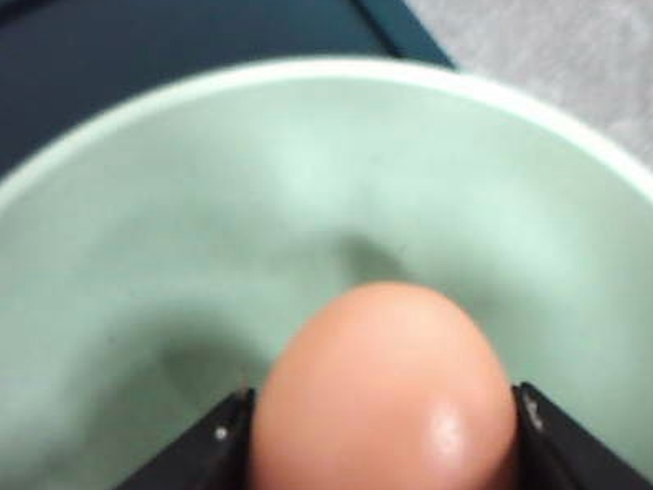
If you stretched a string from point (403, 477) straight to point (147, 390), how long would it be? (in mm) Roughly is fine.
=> Approx. 70mm.
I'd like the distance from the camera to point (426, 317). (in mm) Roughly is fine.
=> Approx. 115mm.
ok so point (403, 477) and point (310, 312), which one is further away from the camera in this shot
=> Point (310, 312).
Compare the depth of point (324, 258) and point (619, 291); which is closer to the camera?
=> Point (619, 291).
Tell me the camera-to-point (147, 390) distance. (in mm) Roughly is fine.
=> Approx. 154mm.
